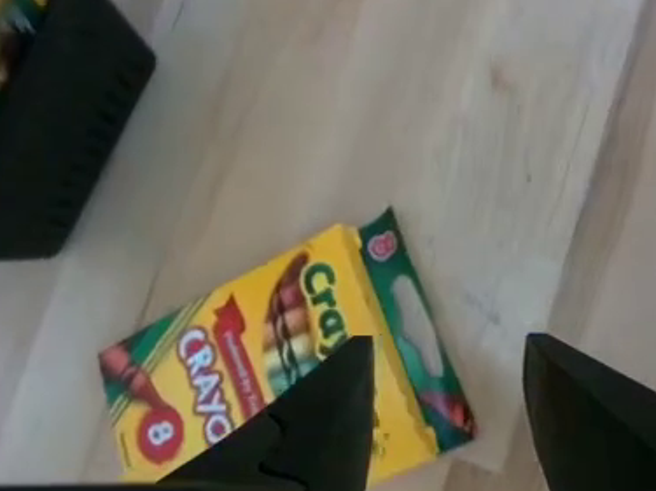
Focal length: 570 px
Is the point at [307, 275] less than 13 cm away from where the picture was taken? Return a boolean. False
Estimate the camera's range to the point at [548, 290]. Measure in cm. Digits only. 14.7
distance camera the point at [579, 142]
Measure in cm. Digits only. 15.2
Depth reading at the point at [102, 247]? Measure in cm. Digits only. 22.6
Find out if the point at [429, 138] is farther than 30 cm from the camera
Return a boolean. False
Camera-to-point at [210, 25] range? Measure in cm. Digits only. 22.6
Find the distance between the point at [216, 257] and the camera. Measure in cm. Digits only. 20.0
